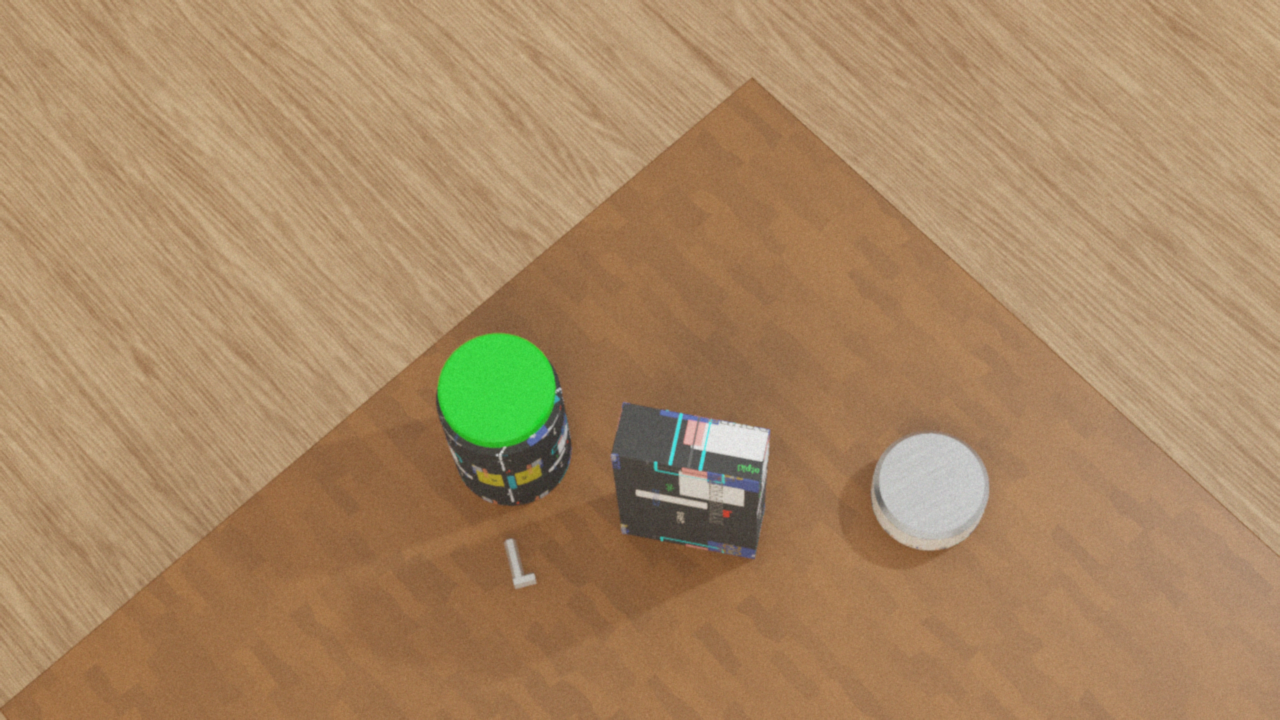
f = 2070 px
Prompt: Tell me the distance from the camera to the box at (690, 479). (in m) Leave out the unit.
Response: 1.40

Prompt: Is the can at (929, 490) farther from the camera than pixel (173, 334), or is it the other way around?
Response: pixel (173, 334)

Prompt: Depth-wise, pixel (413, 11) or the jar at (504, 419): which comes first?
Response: jar at (504, 419)

